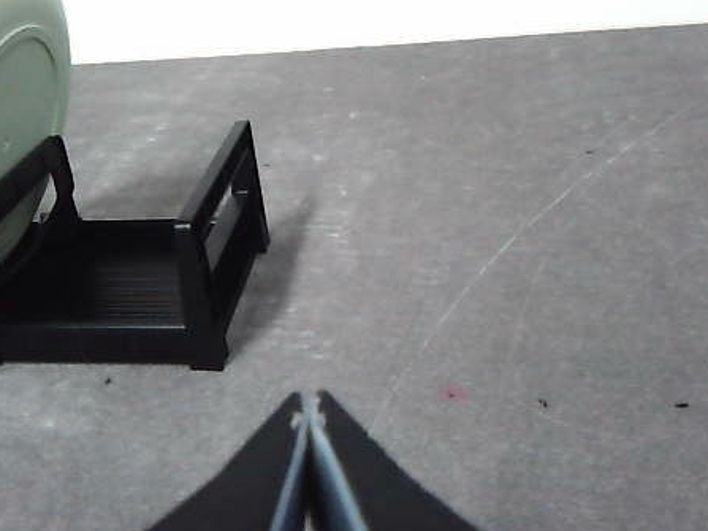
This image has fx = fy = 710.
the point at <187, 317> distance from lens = 32.3 cm.
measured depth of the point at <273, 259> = 41.5 cm.
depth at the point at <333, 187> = 48.6 cm.
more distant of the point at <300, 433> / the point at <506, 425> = The point at <506, 425>.
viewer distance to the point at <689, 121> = 53.0 cm.
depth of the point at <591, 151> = 50.1 cm.
